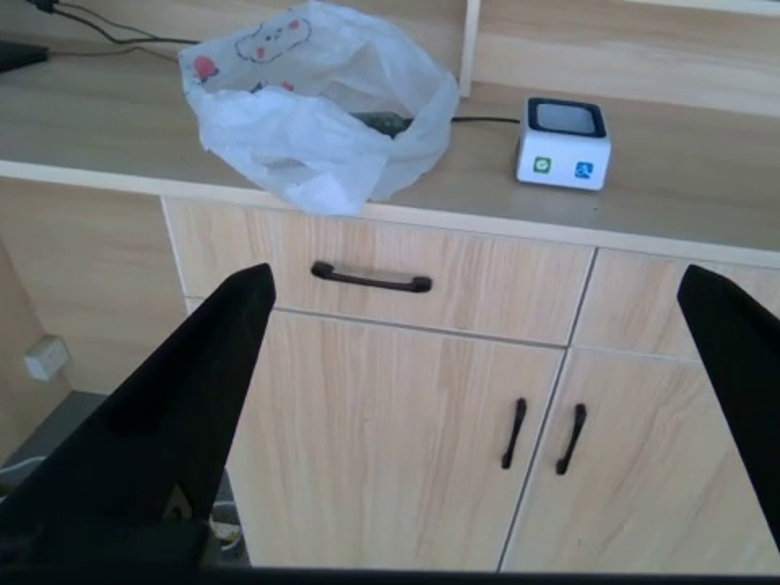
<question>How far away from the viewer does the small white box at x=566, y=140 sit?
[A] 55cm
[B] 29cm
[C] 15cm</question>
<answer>A</answer>
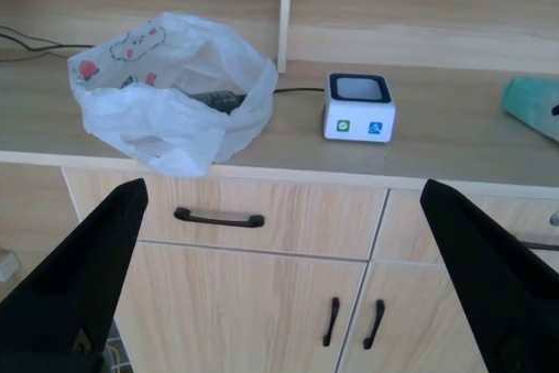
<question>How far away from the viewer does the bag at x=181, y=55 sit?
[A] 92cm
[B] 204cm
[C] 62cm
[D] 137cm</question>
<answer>C</answer>
